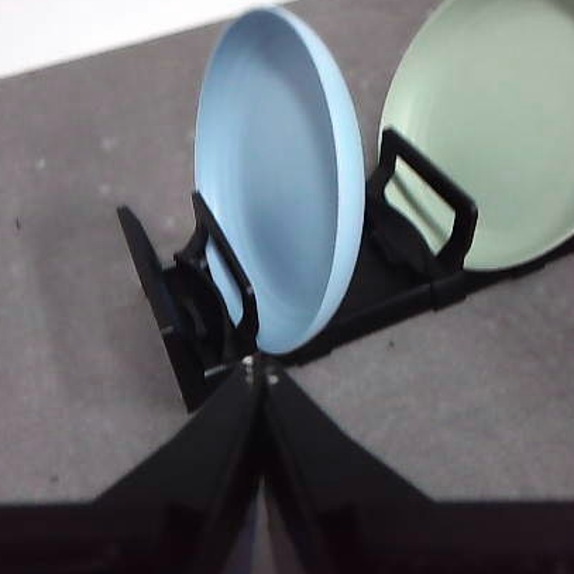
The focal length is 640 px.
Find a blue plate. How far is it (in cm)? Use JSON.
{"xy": [278, 181], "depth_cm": 40.2}
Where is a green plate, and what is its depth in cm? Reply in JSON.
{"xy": [518, 109], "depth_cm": 43.1}
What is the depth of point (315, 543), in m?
0.074
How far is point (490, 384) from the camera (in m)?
0.385
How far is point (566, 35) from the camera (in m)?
0.402
